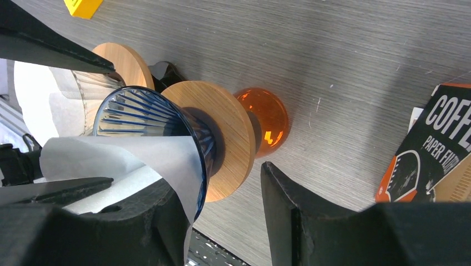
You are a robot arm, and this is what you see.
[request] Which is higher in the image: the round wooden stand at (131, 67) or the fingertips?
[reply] the round wooden stand at (131, 67)
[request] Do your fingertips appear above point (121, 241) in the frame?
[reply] yes
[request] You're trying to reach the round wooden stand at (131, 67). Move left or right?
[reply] left
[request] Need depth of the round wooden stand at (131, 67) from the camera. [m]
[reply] 0.269
